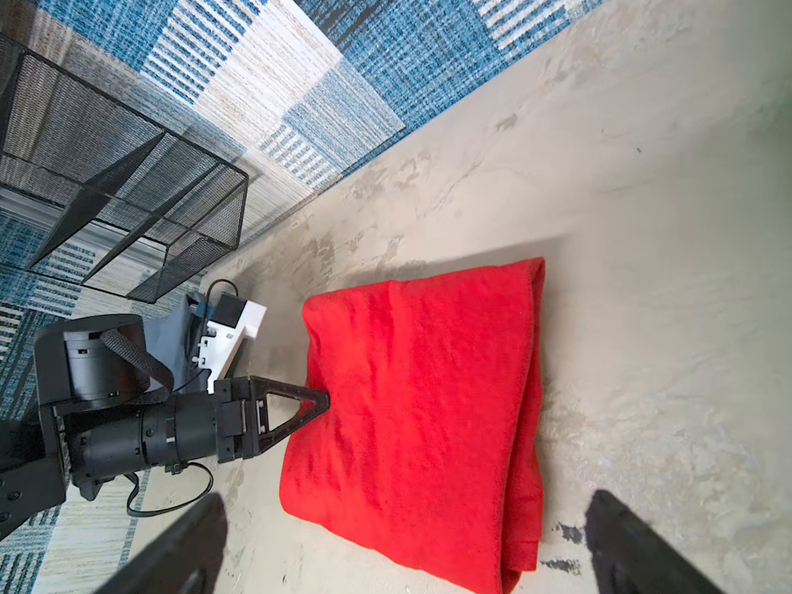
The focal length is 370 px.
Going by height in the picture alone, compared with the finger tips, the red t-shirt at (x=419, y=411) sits higher.
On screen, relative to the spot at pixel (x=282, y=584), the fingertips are higher.
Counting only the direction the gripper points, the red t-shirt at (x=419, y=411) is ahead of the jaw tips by 6.4 inches.
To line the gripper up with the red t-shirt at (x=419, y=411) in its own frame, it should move 0.6 inches right and 4.5 inches down.
